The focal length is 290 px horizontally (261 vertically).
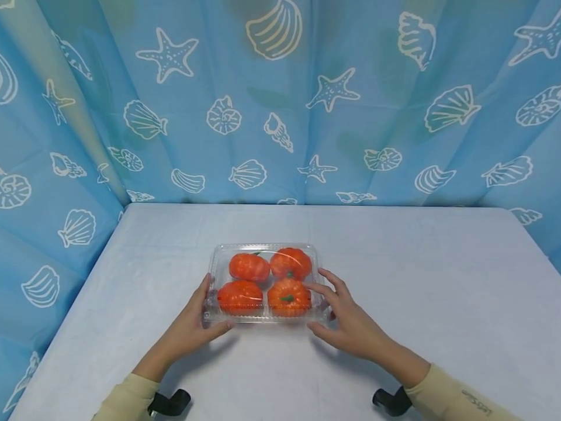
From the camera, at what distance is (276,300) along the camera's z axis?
1.760ft

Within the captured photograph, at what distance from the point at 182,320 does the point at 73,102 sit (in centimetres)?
55.8

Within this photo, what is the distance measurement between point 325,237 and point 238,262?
0.852 feet

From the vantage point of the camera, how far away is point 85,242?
2.057 ft

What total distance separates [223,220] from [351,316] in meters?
0.42

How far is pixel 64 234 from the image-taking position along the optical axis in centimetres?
57.4

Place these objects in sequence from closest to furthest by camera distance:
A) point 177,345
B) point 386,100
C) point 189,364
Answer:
point 177,345 < point 189,364 < point 386,100

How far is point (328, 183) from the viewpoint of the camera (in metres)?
0.74

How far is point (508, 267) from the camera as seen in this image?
0.64 metres

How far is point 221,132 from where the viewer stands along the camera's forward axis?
2.031ft

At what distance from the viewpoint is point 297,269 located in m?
0.56

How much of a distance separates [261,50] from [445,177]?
20.79 inches

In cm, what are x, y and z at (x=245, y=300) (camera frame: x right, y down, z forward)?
(-6.3, 17.9, 51.6)

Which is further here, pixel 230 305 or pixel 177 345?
pixel 230 305

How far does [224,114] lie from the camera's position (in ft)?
1.95

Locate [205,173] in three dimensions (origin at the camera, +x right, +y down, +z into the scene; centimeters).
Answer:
(-18.7, -10.3, 70.7)

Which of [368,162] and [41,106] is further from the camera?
[368,162]

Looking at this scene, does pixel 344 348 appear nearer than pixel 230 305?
Yes

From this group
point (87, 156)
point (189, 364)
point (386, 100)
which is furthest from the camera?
point (87, 156)

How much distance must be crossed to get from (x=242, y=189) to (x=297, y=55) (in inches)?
14.67

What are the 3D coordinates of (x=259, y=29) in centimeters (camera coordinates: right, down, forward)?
(-3.4, -32.5, 46.8)

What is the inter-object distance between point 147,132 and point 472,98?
0.64 meters

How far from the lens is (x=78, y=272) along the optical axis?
0.60 metres
